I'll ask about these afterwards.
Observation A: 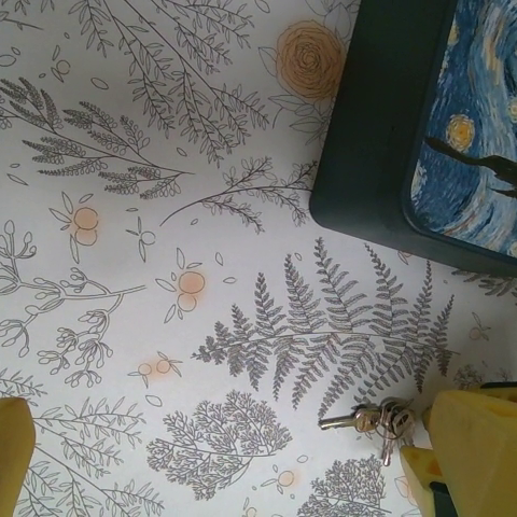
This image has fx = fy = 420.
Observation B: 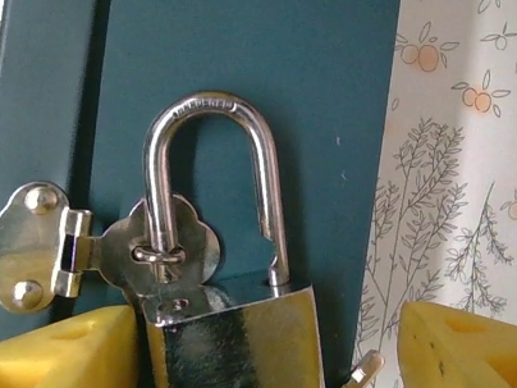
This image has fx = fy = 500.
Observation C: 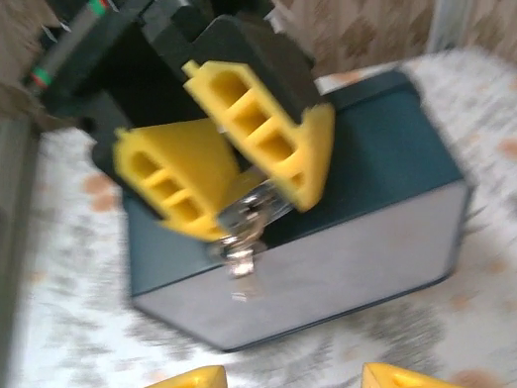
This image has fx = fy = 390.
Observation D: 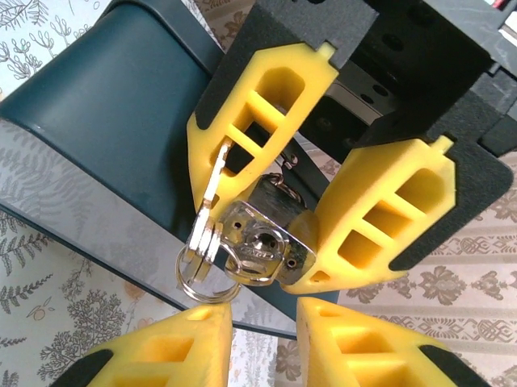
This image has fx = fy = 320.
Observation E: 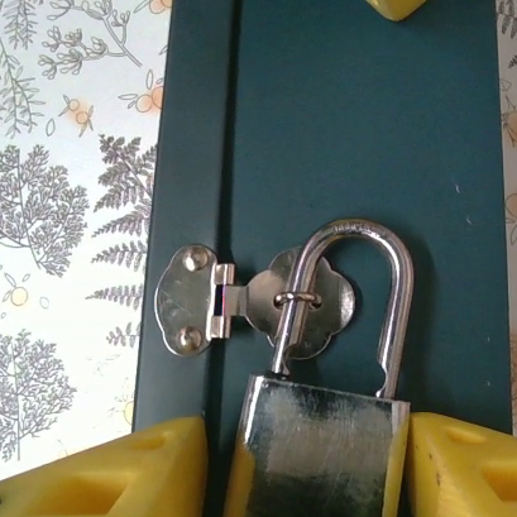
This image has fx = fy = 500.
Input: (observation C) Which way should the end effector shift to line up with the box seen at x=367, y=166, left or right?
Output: Right.
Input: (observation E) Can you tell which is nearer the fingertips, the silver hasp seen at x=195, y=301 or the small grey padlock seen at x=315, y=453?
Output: The small grey padlock.
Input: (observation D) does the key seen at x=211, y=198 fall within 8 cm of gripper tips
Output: Yes.
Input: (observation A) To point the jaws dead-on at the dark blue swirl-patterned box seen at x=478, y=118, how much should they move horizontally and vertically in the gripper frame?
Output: 9.3 cm right, 5.2 cm up.
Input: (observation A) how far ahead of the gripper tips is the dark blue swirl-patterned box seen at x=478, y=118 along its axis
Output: 9.3 cm.
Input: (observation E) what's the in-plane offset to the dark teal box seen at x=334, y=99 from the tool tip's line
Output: 0.7 cm right, 5.6 cm up.
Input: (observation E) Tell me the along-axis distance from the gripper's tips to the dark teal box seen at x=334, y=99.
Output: 4.4 cm.
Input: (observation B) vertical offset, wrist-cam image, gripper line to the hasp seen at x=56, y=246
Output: 1.5 cm up.
